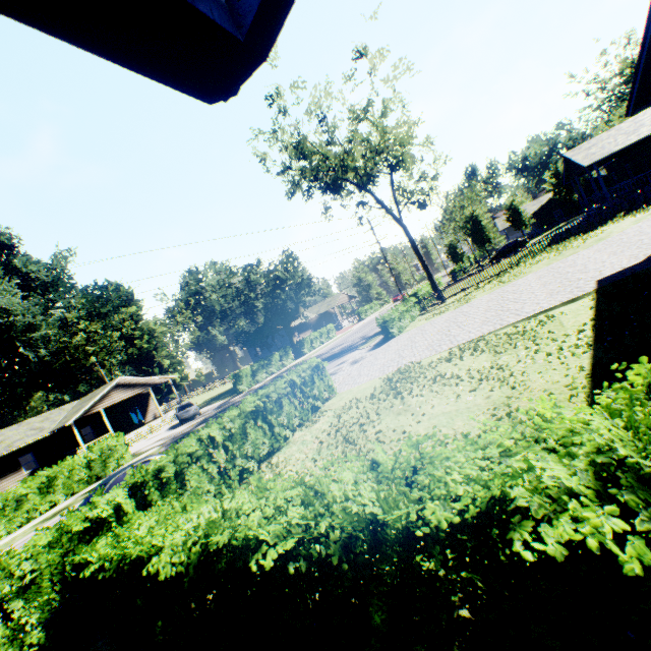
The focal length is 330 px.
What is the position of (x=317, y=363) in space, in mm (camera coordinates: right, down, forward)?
(-345, 1725, 14719)

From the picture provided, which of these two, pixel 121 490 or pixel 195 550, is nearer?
pixel 195 550

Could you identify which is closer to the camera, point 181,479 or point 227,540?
point 227,540

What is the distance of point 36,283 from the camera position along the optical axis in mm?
51500

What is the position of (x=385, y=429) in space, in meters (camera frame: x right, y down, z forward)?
(1.55, 2.72, 8.48)

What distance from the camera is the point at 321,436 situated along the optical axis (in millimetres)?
10352

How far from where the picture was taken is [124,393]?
33.3 meters

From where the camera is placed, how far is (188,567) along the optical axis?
13.4ft

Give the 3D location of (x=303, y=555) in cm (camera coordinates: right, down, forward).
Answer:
(-21, 217, 307)

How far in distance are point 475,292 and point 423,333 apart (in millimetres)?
8922

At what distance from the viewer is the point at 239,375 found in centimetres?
3291

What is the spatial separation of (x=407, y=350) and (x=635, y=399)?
47.4 feet

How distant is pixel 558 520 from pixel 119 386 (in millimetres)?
38816

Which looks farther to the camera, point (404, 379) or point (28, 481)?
point (28, 481)

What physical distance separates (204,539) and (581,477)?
3.80m

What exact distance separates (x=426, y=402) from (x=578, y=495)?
663 centimetres

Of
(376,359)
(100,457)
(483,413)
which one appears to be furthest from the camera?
(100,457)

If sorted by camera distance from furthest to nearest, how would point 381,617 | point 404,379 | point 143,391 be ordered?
point 143,391 → point 404,379 → point 381,617

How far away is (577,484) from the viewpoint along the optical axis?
1.91 m

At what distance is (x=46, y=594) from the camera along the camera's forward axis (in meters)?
5.79

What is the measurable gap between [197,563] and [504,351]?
8.15 metres

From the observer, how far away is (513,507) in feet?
7.06

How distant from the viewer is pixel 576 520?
1.91 metres
